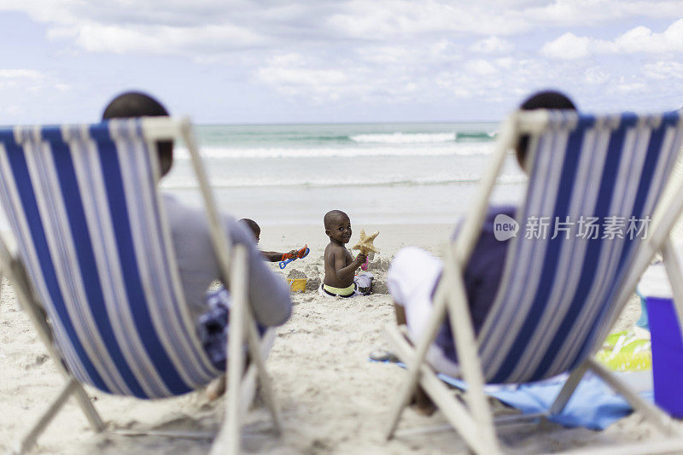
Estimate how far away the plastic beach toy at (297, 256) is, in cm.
503.5
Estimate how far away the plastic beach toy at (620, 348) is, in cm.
272.7
